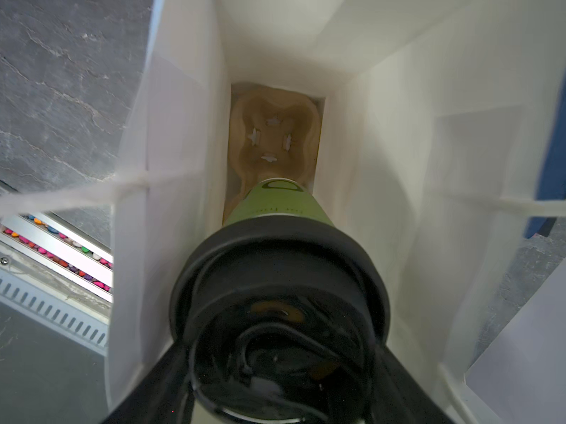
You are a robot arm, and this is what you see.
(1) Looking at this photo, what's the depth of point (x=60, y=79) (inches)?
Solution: Roughly 10.5 in
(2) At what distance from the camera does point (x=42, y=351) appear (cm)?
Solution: Roughly 33.4 cm
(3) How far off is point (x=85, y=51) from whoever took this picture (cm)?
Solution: Roughly 26.6 cm
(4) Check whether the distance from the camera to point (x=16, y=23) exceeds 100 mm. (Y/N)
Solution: Y
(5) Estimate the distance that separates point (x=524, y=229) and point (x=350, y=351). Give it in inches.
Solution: Roughly 2.7 in
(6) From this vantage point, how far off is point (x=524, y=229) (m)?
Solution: Roughly 0.082 m
